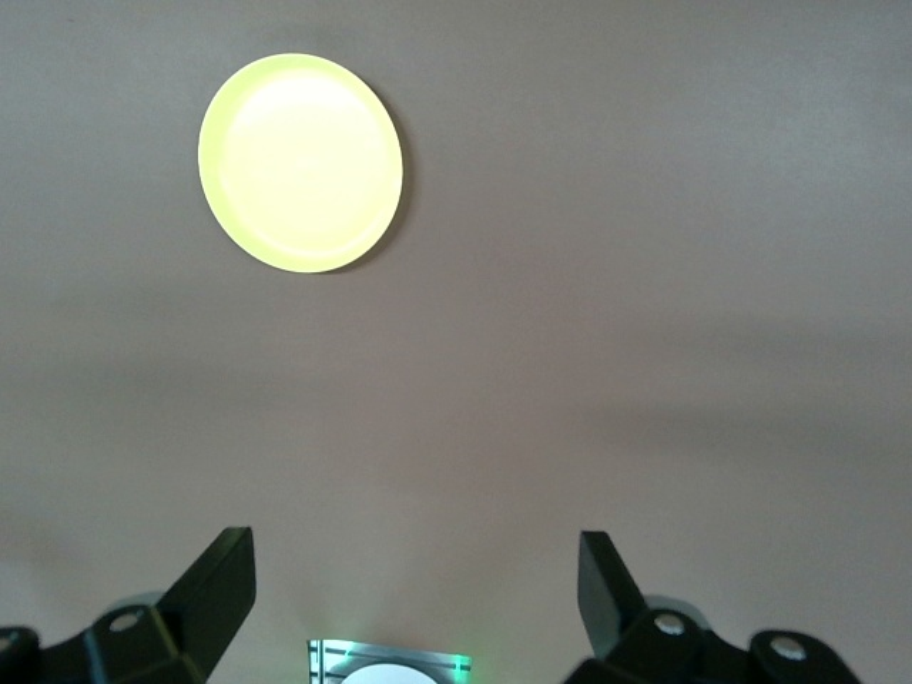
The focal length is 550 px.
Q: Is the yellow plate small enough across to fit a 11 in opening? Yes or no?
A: yes
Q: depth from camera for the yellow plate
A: 19.4 in
